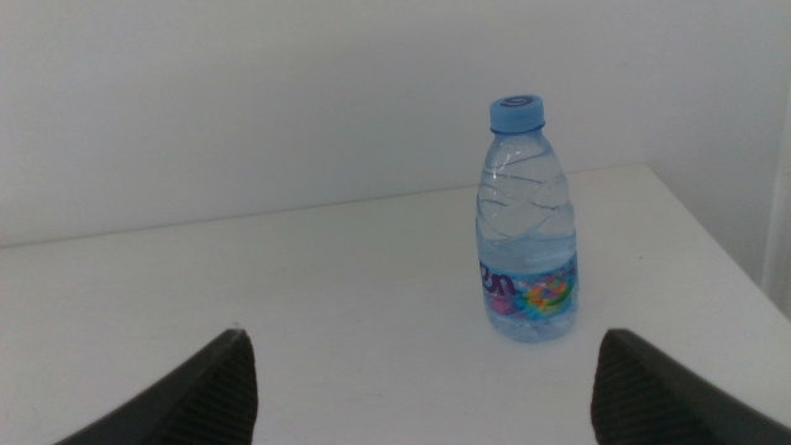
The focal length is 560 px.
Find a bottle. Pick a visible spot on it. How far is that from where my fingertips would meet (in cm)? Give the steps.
Where the fingertips would meet: pixel (426, 370), depth: about 11.9 cm
Bottle: pixel (525, 234), depth: about 33.5 cm
Forward = object depth - fingertip depth = 33.5 - 11.9 = 21.6 cm
Right of the fingertips: about 7.1 cm
Down from the fingertips: about -2.4 cm
Total distance = sqrt(forward^2 + right^2 + down^2) = sqrt(21.6^2 + 7.1^2 + (-2.4)^2) = 22.9 cm
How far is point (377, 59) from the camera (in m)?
0.566
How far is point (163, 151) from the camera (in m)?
0.633
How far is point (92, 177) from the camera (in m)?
0.655
